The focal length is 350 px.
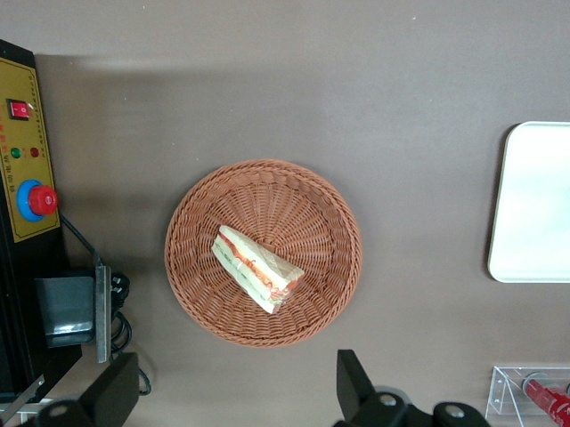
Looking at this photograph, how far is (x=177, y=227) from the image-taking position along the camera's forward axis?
50.6 cm

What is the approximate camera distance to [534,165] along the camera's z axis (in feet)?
1.816

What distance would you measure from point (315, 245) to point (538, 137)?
39.3cm

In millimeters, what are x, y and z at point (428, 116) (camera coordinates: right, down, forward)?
(221, -159, 537)

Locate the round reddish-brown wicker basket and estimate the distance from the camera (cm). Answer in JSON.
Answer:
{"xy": [206, 294], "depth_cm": 56.0}

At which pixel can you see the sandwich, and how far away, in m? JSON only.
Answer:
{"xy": [256, 269], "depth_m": 0.477}

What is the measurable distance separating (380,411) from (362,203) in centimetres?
47.9

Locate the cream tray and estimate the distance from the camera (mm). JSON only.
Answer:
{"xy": [534, 205], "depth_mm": 566}

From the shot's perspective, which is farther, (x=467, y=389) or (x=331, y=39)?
(x=467, y=389)

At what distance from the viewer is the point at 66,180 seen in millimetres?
542

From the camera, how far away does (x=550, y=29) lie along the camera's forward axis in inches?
20.34

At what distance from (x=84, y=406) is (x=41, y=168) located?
20.30 inches

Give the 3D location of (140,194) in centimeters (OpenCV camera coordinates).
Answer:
(-23.5, -3.8, 55.0)

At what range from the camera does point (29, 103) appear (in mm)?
483

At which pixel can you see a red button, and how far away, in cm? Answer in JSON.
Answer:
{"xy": [44, 200], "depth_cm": 48.0}

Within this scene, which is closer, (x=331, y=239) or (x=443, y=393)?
(x=331, y=239)

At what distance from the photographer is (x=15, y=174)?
1.476 feet

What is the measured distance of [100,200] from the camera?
55.0 centimetres

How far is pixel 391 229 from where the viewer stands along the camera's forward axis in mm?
571

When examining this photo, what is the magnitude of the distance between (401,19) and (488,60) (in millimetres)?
149

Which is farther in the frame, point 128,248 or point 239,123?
point 128,248
